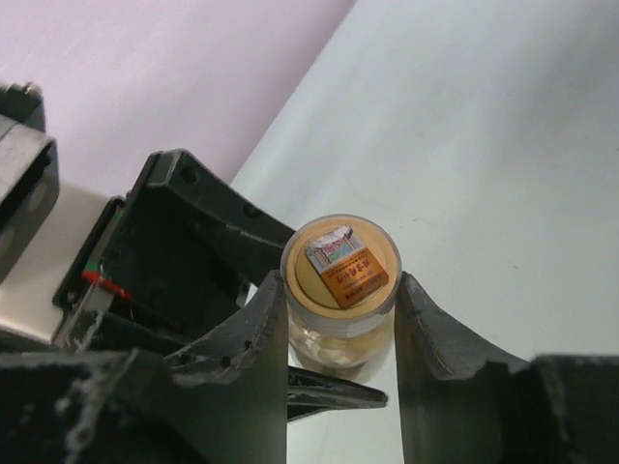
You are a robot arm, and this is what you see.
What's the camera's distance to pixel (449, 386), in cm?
6.4

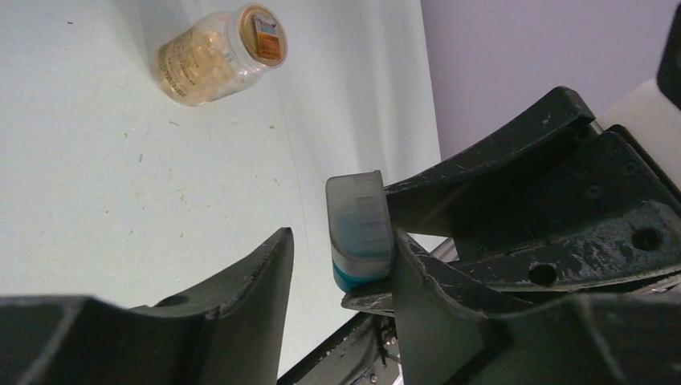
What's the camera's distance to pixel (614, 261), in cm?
11.6

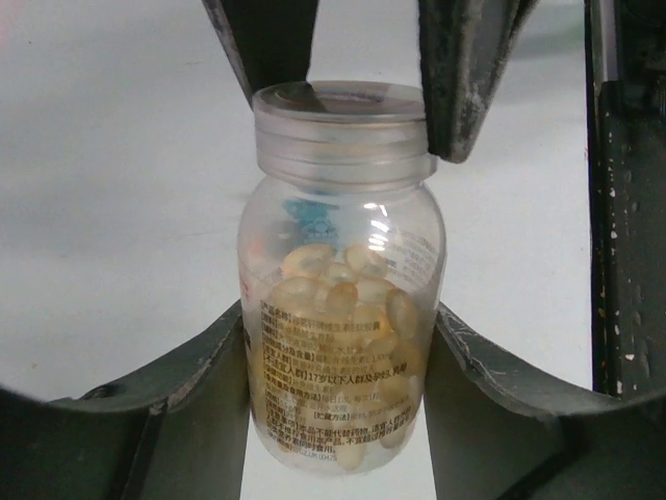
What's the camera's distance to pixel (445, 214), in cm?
35.0

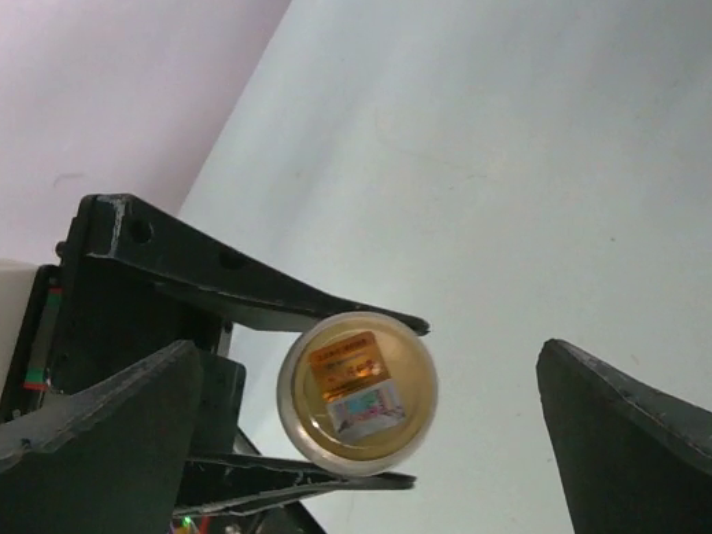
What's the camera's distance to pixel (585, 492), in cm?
11.5

